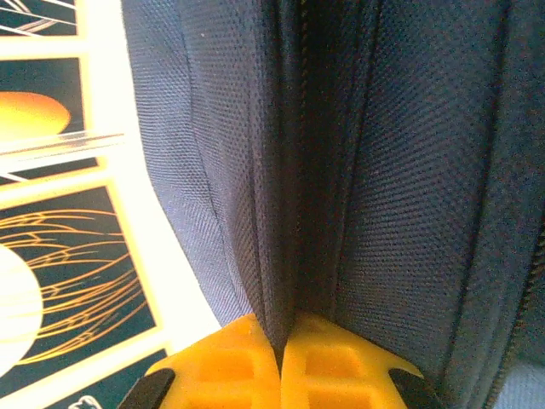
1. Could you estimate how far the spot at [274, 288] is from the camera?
7.3 centimeters.
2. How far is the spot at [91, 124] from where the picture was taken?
66.1 centimeters.
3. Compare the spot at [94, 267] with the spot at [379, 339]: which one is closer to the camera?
The spot at [379, 339].
